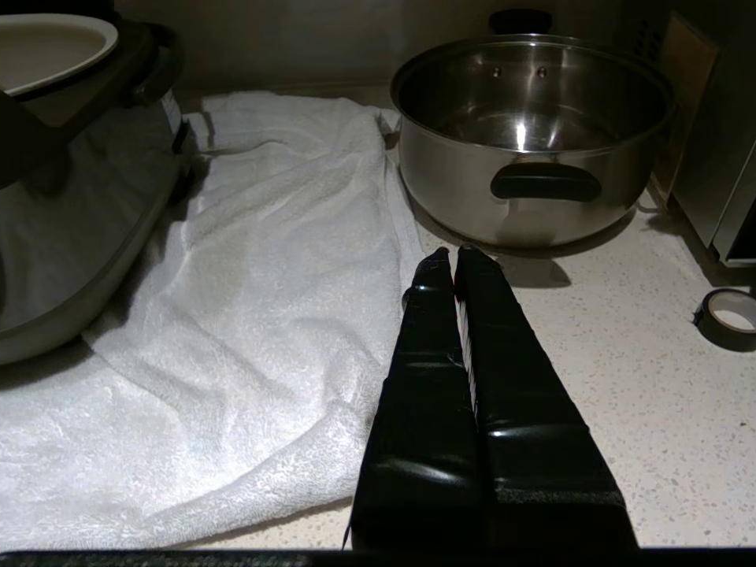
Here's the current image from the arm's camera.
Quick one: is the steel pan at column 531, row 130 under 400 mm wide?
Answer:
Yes.
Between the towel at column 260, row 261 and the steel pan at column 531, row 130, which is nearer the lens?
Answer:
towel
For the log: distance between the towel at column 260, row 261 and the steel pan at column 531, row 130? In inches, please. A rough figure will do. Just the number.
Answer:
13
